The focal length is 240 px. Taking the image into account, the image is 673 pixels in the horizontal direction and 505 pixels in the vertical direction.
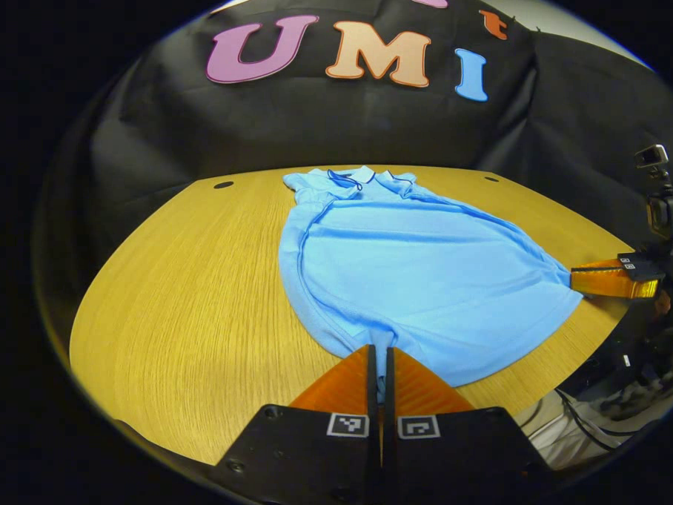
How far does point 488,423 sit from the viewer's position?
4.9 cm

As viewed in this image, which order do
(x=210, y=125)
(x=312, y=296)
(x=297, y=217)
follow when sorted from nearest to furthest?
(x=312, y=296) < (x=297, y=217) < (x=210, y=125)

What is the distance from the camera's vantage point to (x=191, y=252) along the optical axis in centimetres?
26.4

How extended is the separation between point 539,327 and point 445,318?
9.4 cm

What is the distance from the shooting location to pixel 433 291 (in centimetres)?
19.9

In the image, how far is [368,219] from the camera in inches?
12.33

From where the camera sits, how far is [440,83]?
1.704 ft

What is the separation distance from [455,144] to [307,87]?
531 millimetres

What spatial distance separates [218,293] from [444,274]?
0.221 m

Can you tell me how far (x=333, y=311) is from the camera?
0.183 m

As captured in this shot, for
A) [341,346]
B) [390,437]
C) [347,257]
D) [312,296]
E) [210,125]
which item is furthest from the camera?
[210,125]

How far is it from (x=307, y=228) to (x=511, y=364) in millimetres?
264

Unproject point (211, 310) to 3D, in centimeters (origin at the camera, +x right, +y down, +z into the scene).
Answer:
(-11.3, 5.5, 18.3)

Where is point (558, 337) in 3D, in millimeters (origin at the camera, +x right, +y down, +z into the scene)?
(190, 88, 126)

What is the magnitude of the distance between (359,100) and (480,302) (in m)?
0.679

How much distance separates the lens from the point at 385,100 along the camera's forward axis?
1.846ft

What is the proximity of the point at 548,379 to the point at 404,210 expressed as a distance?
31.1cm

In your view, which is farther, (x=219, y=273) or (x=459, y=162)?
(x=459, y=162)

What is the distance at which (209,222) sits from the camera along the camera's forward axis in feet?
1.121

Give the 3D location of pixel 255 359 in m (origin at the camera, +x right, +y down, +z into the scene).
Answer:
(-0.061, 0.083, 0.146)

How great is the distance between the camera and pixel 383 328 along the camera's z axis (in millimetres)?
162

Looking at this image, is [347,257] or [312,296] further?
[347,257]

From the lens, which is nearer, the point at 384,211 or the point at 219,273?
the point at 219,273
